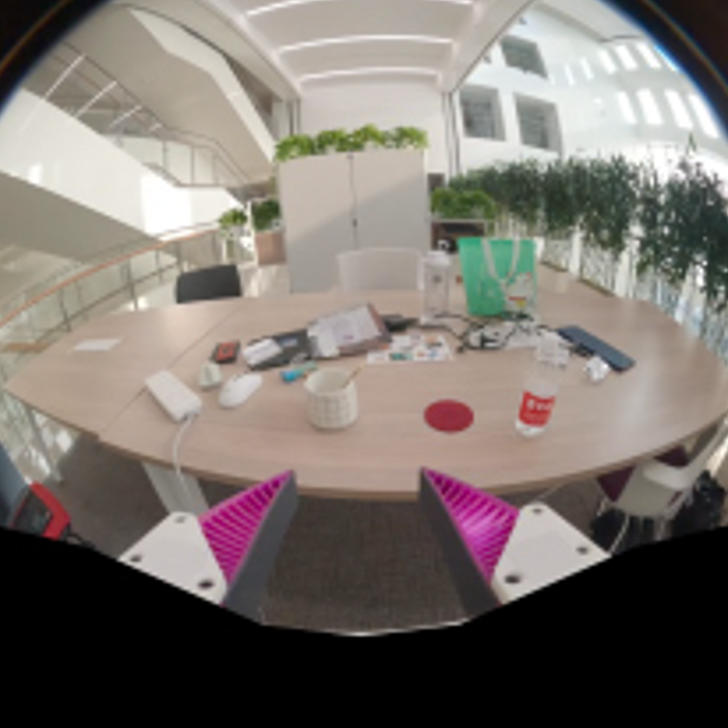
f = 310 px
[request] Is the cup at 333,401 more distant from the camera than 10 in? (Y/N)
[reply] Y
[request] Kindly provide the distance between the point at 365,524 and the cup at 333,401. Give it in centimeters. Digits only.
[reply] 95
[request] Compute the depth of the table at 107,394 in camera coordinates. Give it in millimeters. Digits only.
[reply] 641
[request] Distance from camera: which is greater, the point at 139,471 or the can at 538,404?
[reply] point at 139,471
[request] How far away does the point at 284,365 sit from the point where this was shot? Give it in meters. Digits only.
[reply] 0.73
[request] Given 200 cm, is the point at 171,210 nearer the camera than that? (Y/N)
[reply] N
